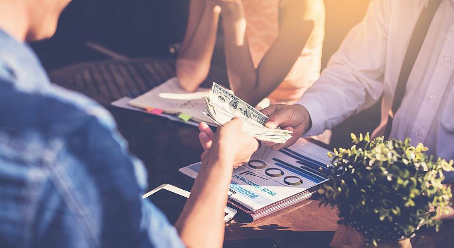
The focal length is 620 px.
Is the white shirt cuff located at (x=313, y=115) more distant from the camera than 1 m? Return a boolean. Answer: True
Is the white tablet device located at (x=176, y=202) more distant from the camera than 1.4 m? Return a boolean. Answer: False
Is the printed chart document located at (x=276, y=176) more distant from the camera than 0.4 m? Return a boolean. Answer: True
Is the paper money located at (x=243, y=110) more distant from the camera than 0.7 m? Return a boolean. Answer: True
